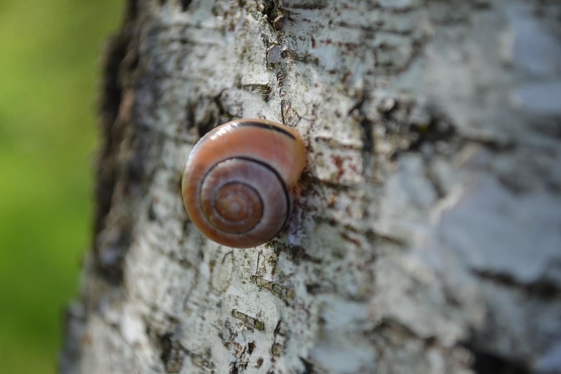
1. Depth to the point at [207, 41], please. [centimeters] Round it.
11 cm or so.
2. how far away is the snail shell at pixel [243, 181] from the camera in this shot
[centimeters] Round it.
I'd estimate 10 cm.
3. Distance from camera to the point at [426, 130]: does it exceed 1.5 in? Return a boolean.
True
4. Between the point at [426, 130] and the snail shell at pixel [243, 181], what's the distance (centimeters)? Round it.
Estimated: 3 cm.
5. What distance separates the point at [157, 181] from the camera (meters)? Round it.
Maybe 0.12 m.
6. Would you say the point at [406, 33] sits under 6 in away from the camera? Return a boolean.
True
